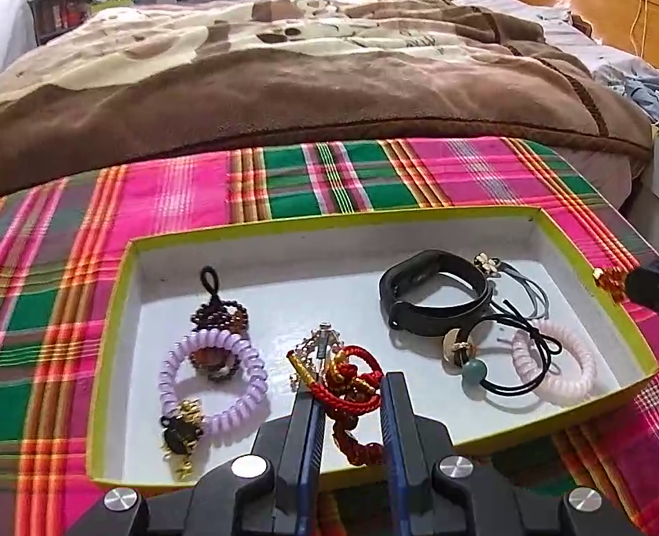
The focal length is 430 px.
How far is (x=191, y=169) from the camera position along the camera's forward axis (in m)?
0.357

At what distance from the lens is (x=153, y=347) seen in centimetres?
21.9

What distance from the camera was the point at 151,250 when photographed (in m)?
0.243

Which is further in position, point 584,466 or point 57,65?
point 57,65

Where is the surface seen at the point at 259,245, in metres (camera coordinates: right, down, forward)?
(-0.043, -0.013, 0.257)

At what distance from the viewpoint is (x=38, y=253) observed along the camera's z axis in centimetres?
27.4

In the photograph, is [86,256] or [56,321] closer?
[56,321]

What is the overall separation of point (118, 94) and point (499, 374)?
70.8cm

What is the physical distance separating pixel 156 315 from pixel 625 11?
1801 millimetres

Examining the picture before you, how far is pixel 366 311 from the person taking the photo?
0.794 ft

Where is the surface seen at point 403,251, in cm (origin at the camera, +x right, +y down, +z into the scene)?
(4.9, -1.1, 27.6)

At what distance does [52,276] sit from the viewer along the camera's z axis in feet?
0.849

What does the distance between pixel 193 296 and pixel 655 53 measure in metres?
1.637

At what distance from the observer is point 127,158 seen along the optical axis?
0.585m

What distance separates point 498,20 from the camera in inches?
45.07

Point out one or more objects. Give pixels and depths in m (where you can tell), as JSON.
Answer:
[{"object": "pink coil tie", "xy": [560, 365]}, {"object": "tray", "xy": [112, 345], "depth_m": 0.189}, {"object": "dark bead bracelet", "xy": [222, 317]}, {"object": "black watch band", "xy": [433, 293]}, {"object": "brown blanket", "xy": [291, 83], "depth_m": 0.697}, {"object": "green bead", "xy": [474, 369], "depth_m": 0.201}]

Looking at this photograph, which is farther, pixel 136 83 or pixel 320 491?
pixel 136 83

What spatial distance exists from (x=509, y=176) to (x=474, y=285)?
0.581 feet
